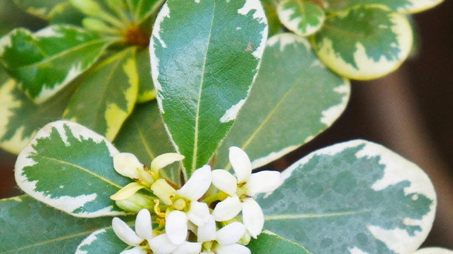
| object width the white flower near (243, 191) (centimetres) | 1.9 |
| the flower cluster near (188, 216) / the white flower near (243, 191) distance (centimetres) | 1.9 |
